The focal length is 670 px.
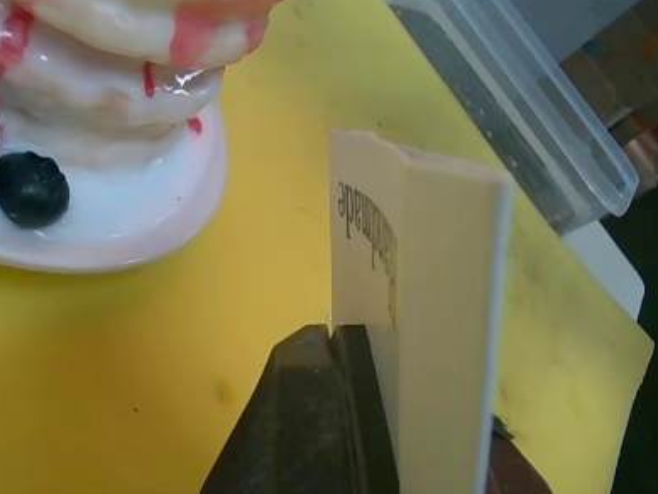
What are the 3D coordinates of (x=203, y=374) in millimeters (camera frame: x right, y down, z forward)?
(-27, 28, 143)

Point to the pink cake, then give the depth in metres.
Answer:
(88,4), 0.103 metres

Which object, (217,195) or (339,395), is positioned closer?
(339,395)

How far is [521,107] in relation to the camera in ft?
1.383

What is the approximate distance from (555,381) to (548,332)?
0.104 feet

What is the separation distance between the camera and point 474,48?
42.3 centimetres

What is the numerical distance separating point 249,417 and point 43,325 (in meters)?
0.068

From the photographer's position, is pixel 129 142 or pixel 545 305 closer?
pixel 129 142

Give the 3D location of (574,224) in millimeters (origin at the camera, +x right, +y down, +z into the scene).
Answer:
(150, -13, 421)

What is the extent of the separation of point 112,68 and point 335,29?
0.746ft

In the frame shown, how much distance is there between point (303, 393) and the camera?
0.070m

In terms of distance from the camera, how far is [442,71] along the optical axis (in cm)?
43.4

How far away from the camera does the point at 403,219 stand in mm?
64

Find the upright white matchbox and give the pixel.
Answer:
(433, 393)

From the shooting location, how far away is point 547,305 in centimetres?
32.6

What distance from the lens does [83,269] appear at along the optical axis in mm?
118

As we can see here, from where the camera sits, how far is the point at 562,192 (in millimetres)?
419
